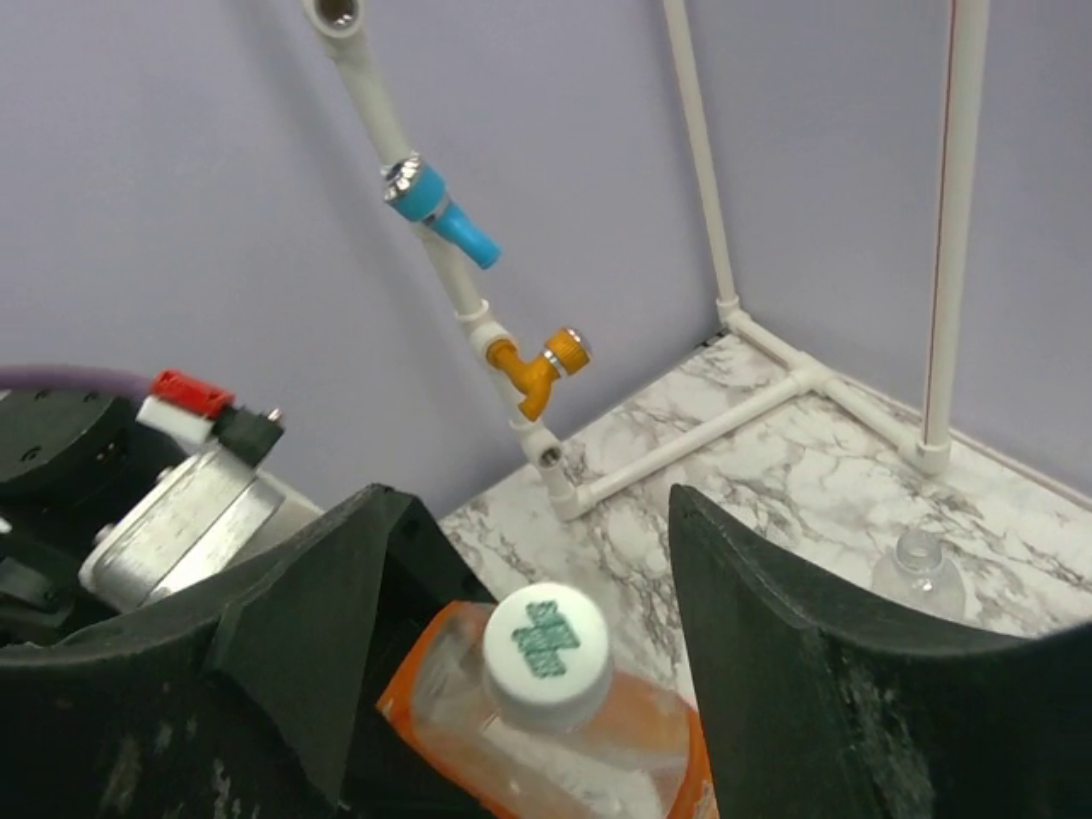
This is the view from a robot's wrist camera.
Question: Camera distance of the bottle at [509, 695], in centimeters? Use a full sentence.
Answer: The z-distance from the camera to the bottle at [509, 695] is 15.2 centimeters.

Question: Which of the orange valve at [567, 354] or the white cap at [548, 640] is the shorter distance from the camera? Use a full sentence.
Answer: Between the orange valve at [567, 354] and the white cap at [548, 640], the one closer to the camera is the white cap.

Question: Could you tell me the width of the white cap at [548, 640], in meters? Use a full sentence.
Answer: For the white cap at [548, 640], the width is 0.029 meters.

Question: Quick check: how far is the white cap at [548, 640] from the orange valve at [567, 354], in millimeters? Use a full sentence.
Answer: The white cap at [548, 640] and the orange valve at [567, 354] are 426 millimeters apart.

